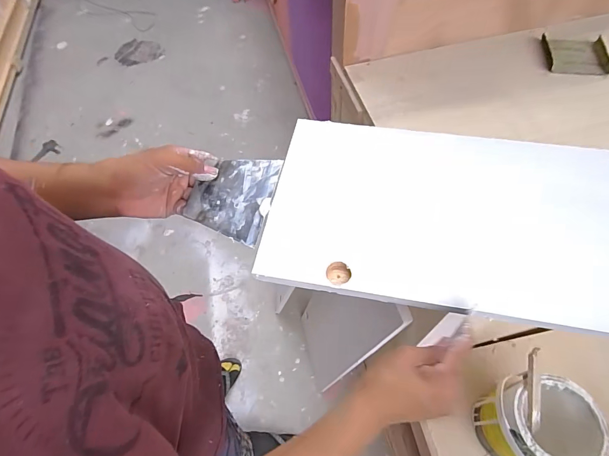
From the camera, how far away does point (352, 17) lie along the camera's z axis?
2.064 ft

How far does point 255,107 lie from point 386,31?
5.693ft

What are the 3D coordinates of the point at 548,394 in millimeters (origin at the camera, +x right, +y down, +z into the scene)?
(492, 338, 689)

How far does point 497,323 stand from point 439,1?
0.745 meters

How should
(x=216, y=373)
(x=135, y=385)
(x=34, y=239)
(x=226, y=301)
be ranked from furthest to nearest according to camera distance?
(x=226, y=301)
(x=216, y=373)
(x=135, y=385)
(x=34, y=239)

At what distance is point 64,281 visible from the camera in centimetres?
26.2

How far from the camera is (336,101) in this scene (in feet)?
2.736

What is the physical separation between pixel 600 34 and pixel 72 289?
1.011 meters

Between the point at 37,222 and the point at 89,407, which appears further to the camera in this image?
the point at 37,222

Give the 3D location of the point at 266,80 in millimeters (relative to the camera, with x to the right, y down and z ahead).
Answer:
(-243, -953, 2244)

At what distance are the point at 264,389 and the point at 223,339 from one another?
266mm

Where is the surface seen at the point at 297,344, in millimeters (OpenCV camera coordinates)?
(-28, 472, 1379)

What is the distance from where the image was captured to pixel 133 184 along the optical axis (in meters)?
0.370

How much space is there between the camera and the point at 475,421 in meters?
0.766

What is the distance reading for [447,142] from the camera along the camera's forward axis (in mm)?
575

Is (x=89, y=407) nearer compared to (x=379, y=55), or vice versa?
(x=89, y=407)

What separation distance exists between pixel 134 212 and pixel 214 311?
1156 millimetres

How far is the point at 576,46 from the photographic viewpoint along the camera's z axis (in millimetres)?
704

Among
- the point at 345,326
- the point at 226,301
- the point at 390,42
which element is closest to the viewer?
the point at 390,42

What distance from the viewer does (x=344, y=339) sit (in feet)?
4.436

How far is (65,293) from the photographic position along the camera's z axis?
0.258 metres

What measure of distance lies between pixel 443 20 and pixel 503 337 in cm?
75.7

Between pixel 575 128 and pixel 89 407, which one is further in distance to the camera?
pixel 575 128
